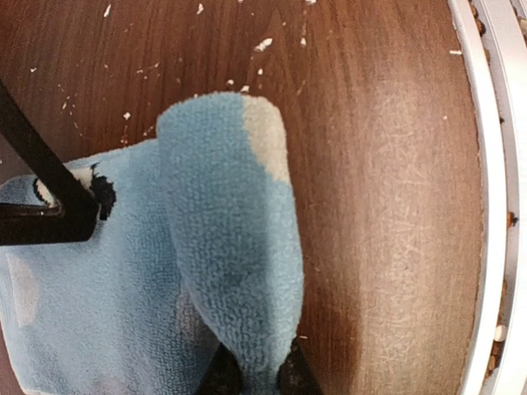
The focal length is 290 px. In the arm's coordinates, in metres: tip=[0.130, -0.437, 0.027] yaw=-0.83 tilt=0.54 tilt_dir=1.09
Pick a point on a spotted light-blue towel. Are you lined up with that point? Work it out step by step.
Spotted light-blue towel: pixel (232, 239)
Going straight down, the gripper lands at: (259, 346)
Offset right in the picture ≈ -0.002 m
Offset up in the picture ≈ 0.041 m
Picture right, in the arm's axes = (cos(yaw), sin(yaw)) = (cos(-0.83), sin(-0.83)) = (0.675, -0.738)
Picture up, in the arm's axes = (-sin(yaw), cos(yaw)) = (0.738, 0.675)
Move = offset right * picture right + offset up * picture up = -0.002 * (0.675, -0.738) + 0.041 * (0.738, 0.675) = (0.029, 0.029) m
Target = tip + move = (0.130, -0.437) + (0.029, 0.029) = (0.159, -0.408) m
Length of the move = sqrt(0.029^2 + 0.029^2) = 0.041 m
Lined up (within 0.02 m)? 0.041 >= 0.02, so no
